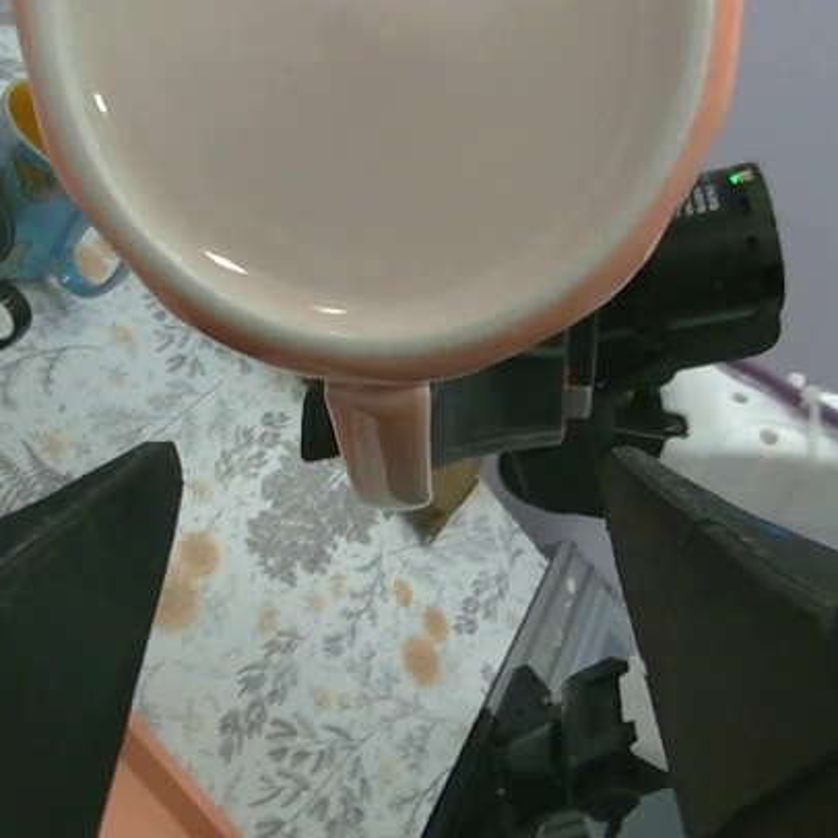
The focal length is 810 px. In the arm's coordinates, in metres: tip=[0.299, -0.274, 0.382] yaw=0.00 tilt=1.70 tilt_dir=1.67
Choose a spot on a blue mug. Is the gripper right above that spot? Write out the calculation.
Blue mug: at (7, 153)
Going straight down, the gripper lands: left of the picture
Error right in the picture ≈ -0.106 m, after correcting for the viewing angle (in raw pixels, the point is right of the landing spot)
Error up in the picture ≈ 0.347 m
Picture right, in the arm's axes = (cos(yaw), sin(yaw)) = (cos(0.00), sin(0.00)) = (1.000, 0.000)
Picture up, in the arm's axes = (-sin(yaw), cos(yaw)) = (0.000, 1.000)
Move = error right × picture right + error up × picture up = -0.106 × (1.000, 0.000) + 0.347 × (0.000, 1.000) = (-0.106, 0.347) m
Goal = tip + move = (0.299, -0.274) + (-0.106, 0.347) = (0.193, 0.073) m
Distance to move = √((-0.106)² + 0.347²) = 0.363 m
Lined up (within 0.02 m)? 0.363 ≥ 0.02, so no
